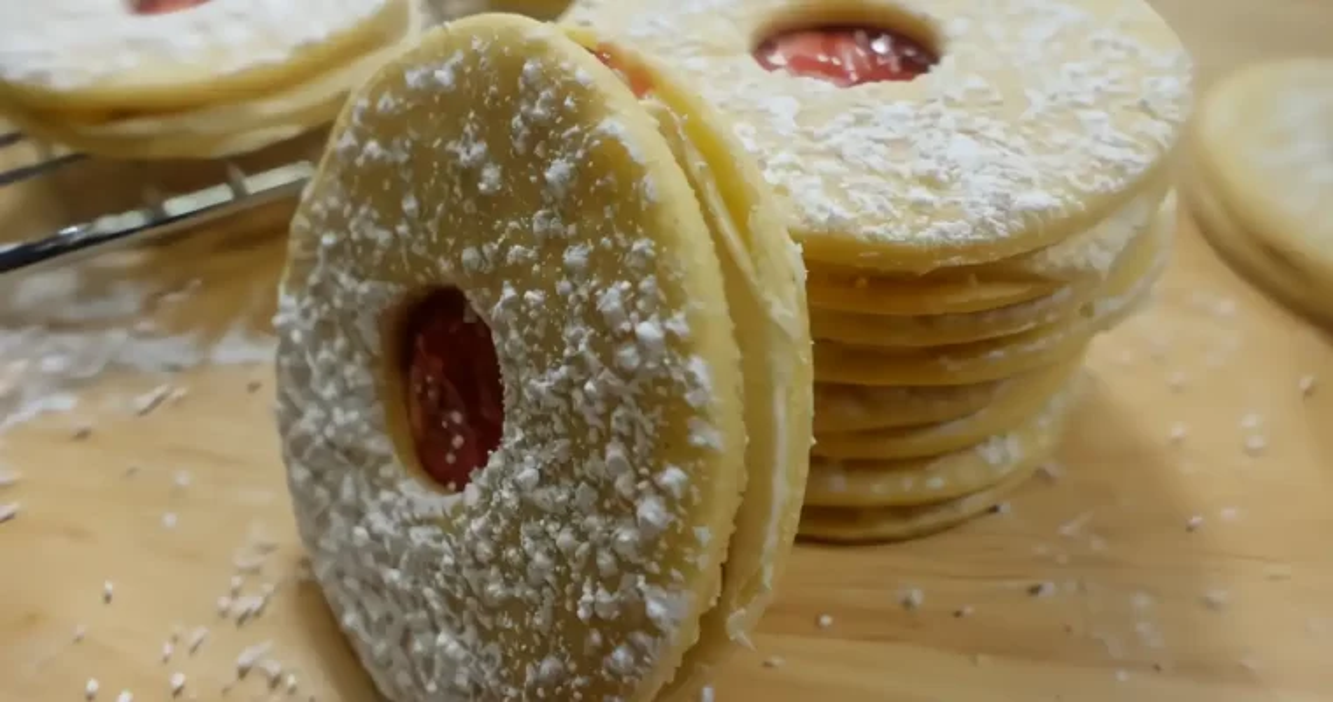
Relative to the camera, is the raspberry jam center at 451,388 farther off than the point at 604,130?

yes

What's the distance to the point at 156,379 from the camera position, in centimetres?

about 22 centimetres

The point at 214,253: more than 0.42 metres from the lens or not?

no

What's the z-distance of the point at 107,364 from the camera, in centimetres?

about 23 centimetres

